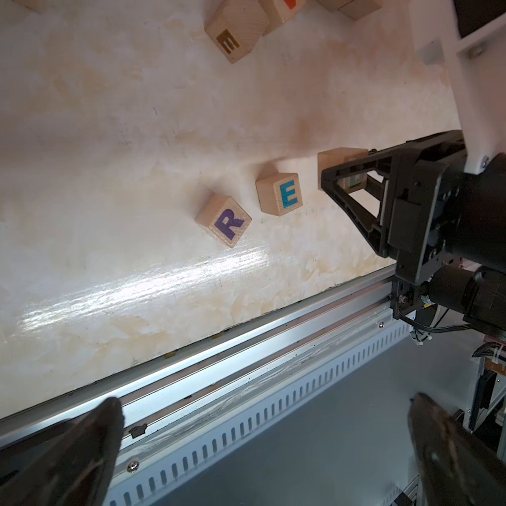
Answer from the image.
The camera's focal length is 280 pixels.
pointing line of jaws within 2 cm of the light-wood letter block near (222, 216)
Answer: no
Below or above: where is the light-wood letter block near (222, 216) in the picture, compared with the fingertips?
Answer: above
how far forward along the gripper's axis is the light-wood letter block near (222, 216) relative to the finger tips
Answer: 145 mm
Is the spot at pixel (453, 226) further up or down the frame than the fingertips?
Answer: up
